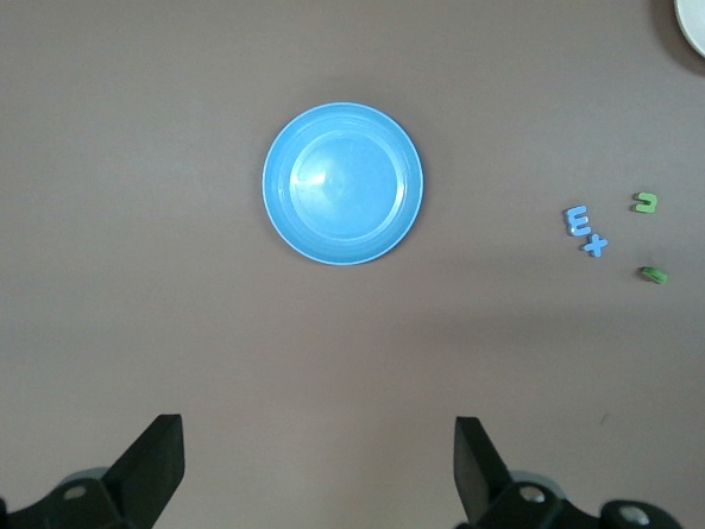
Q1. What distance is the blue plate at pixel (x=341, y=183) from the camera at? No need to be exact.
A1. 0.59 meters.

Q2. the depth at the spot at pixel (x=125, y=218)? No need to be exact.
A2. 0.61 meters.

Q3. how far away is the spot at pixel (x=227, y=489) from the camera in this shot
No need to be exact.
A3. 0.65 meters.

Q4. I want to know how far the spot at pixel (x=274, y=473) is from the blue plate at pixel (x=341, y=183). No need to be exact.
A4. 0.42 meters.

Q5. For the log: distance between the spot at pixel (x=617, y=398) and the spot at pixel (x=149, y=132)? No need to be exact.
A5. 0.72 meters.

